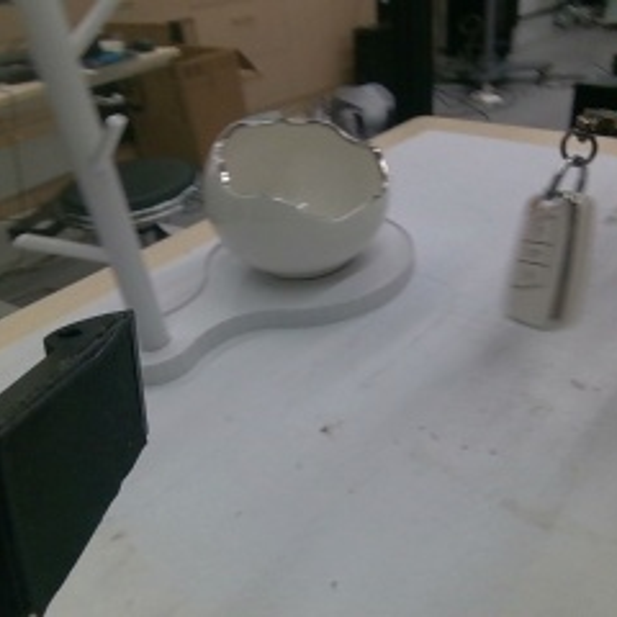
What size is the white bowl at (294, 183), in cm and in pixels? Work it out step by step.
Real size ≈ 12.7 cm
Edge pixels: (204, 199), (386, 199)
Size in the image = 386 - 204 = 182 px
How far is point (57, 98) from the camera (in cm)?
27.5
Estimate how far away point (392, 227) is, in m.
0.478
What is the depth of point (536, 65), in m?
3.510
